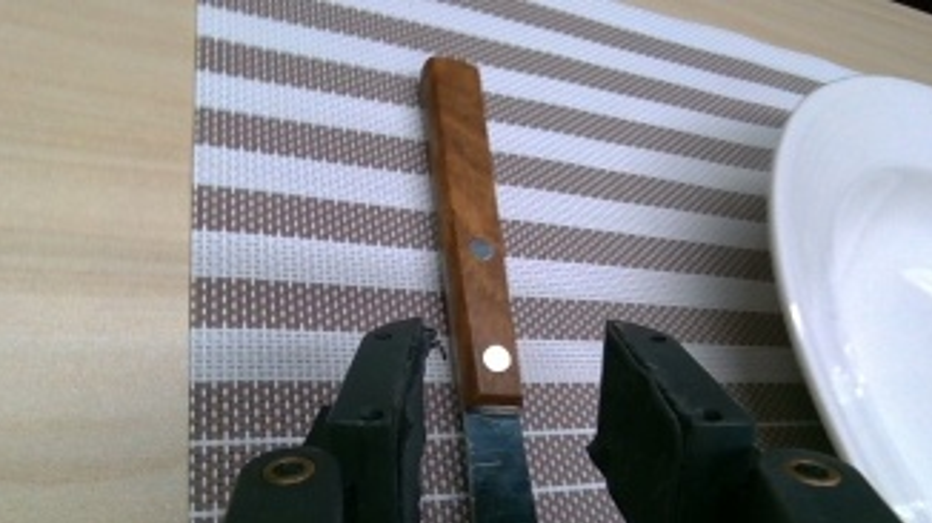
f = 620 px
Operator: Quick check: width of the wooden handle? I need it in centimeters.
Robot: 1.4 cm
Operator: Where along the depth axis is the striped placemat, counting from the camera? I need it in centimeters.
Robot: 20.7 cm
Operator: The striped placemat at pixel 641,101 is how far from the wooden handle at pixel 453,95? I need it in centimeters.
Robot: 8.0 cm
